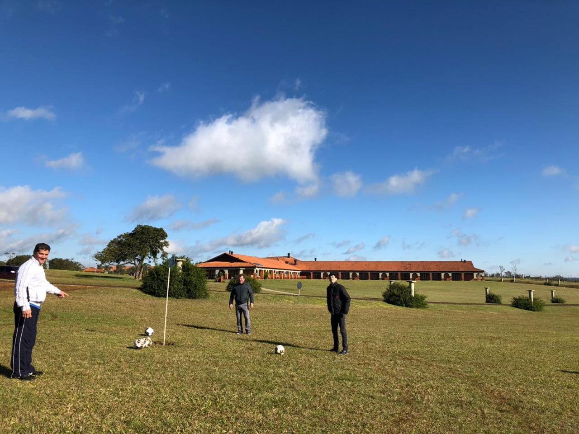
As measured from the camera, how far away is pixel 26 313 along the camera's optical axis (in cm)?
727

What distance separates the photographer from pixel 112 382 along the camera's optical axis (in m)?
7.40

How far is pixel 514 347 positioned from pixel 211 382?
11099 millimetres

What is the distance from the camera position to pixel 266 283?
210 feet

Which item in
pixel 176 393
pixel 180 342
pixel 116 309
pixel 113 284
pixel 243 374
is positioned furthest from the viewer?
pixel 113 284

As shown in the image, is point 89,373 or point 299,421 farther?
point 89,373

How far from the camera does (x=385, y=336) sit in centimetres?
1586

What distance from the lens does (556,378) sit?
945 centimetres

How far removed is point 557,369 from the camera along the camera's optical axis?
10555mm

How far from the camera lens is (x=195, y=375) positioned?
8.21 metres

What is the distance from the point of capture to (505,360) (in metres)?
11.4

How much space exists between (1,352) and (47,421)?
541cm

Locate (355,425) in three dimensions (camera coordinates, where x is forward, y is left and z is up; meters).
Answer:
(5.79, -0.92, -2.90)

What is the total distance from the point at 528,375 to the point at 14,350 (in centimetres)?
1068

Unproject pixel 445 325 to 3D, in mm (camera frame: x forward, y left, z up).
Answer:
(22406, -8420, -5837)

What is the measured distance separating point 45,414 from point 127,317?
13924 millimetres

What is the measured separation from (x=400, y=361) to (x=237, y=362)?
4134mm

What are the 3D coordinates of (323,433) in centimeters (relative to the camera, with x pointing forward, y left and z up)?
(546, -44, -284)

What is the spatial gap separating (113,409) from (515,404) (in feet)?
21.4

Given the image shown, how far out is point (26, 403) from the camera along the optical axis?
6.08m

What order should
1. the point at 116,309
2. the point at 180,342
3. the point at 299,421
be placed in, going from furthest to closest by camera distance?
the point at 116,309, the point at 180,342, the point at 299,421

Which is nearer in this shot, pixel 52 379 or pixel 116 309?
pixel 52 379

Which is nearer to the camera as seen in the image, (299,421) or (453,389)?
(299,421)
